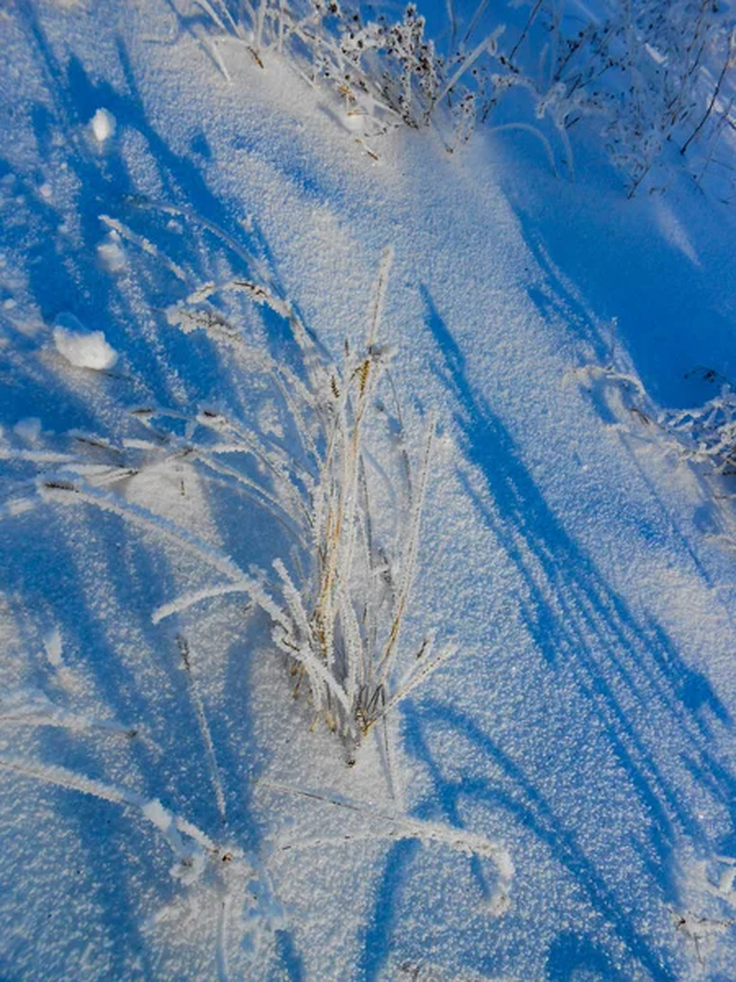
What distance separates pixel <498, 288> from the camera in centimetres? 100.5 centimeters.
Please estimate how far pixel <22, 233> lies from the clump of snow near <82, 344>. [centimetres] 12.8 centimeters.
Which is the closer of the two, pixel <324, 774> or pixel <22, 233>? Pixel <324, 774>.
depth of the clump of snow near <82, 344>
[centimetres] 77.0 centimeters.
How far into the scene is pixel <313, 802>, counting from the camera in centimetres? 67.0 centimeters.
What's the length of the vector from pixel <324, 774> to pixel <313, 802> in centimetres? 2.0 centimeters.
